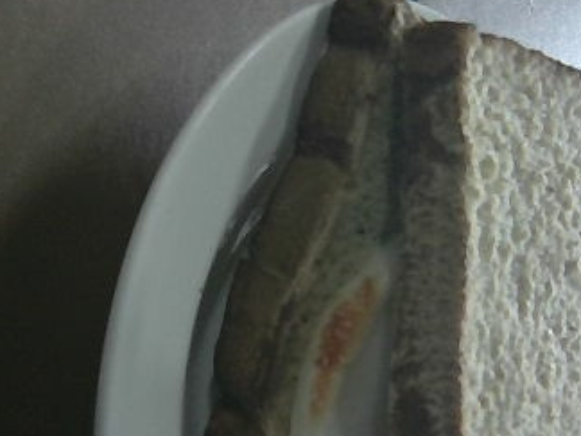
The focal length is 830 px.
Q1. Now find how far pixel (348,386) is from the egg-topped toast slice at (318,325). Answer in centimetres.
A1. 1.3

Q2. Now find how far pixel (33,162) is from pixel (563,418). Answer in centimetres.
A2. 12.7

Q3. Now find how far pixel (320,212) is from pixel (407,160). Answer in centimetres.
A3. 2.0

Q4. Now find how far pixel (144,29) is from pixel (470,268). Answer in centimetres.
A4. 8.5

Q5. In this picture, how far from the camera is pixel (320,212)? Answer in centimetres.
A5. 16.0

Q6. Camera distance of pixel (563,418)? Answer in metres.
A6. 0.193

